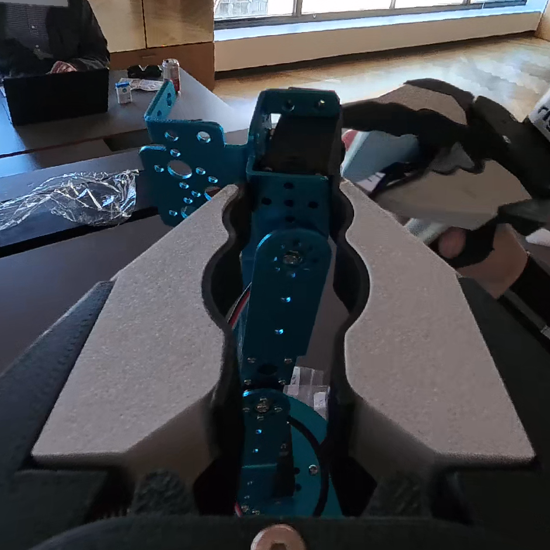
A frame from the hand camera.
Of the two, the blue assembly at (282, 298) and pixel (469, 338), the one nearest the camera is pixel (469, 338).
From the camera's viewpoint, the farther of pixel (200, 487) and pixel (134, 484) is pixel (200, 487).
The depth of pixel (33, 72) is 77.2 inches.
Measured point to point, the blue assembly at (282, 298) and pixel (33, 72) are 88.6 inches apart.
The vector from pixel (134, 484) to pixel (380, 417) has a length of 1.4 inches.
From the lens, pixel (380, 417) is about 2.8 inches away.
